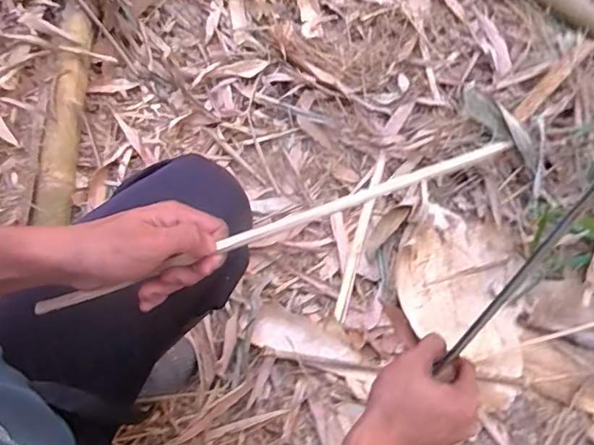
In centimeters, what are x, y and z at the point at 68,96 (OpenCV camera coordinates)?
(-41.4, -22.9, 92.3)

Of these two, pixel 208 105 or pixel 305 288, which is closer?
pixel 305 288

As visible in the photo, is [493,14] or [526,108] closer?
[526,108]

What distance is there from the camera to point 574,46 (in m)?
1.135

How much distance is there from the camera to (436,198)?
1.065m

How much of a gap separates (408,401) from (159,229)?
24.7cm

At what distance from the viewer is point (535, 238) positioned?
100.4 cm

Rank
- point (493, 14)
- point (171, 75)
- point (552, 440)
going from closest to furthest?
1. point (552, 440)
2. point (171, 75)
3. point (493, 14)

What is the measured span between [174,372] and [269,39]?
0.740m

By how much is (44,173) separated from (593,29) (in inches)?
46.35

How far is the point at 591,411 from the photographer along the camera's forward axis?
91.5 centimetres

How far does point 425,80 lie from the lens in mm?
1124

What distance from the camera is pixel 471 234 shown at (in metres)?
1.028

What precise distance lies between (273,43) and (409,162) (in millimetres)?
400

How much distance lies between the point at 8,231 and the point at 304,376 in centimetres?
59.2

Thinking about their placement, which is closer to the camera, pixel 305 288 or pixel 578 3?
pixel 305 288

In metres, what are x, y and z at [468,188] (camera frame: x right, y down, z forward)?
(0.355, -0.070, 1.054)

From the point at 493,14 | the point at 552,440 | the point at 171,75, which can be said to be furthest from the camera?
the point at 493,14

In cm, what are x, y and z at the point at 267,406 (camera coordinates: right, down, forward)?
(-4.8, 29.9, 82.8)

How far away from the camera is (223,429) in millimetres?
809

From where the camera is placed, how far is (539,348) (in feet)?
3.180

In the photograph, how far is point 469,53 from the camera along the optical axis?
3.757 ft

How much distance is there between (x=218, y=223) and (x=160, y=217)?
0.159 feet
